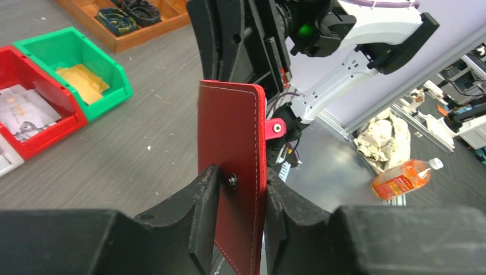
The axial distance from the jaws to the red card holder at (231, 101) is 1.5 centimetres.
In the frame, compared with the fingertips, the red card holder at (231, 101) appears higher.
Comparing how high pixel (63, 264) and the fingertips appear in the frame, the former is lower.
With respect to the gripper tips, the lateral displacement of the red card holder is 0.3 centimetres left.
